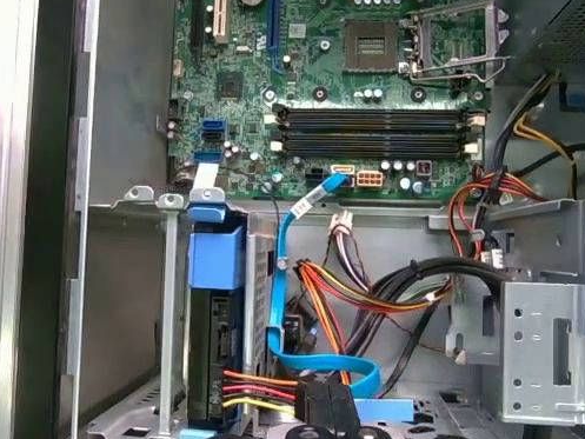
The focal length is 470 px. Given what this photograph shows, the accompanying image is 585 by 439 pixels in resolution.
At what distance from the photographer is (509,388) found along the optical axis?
197mm

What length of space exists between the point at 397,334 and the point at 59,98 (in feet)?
0.909

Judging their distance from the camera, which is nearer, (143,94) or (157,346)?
(143,94)

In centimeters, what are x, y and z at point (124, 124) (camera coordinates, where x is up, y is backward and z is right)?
(6.3, -30.6, -11.0)

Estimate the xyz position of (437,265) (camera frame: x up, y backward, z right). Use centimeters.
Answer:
(-2.9, -29.5, 9.2)

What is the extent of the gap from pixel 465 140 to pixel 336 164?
3.72 inches

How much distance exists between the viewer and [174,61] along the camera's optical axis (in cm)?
37.3

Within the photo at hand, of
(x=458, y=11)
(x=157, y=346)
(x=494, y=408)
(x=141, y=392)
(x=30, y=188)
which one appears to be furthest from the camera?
(x=157, y=346)

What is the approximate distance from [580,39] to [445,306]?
0.201 m

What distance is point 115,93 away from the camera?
293 millimetres

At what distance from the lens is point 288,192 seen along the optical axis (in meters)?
0.360

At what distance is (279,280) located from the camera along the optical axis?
0.975 feet

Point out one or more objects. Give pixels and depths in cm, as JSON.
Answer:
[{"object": "disk", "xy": [213, 346], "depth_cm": 22.2}, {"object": "motherboard", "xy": [334, 64], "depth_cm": 36.0}]

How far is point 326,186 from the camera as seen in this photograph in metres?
0.306

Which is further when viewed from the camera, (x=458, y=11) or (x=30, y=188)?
(x=458, y=11)

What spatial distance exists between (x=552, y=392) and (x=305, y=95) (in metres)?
0.258

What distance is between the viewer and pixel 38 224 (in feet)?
0.702

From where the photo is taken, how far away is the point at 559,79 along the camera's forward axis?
34.0 centimetres
